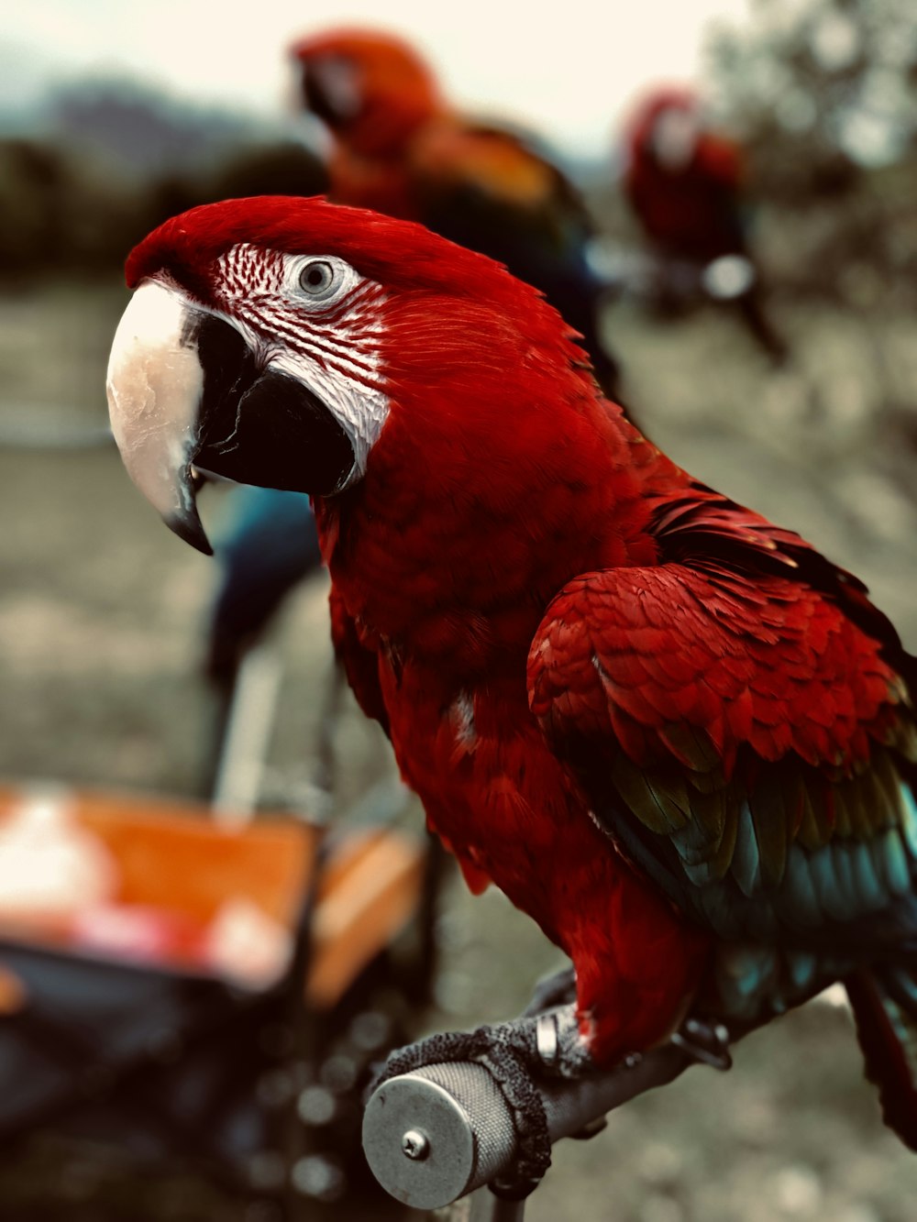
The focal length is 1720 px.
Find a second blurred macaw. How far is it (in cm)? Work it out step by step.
Pixel: (450, 172)
Edges: (303, 40), (619, 370)
Span in the image = sqrt((619 - 303)^2 + (370 - 40)^2) = 457 px
Real span ≈ 32.0 cm
Distance from the camera = focal length * real span / span in the image = 1720 * 32.0 / 457 = 120.4 cm
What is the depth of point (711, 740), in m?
0.537
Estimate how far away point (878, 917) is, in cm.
59.4
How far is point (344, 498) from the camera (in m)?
0.521
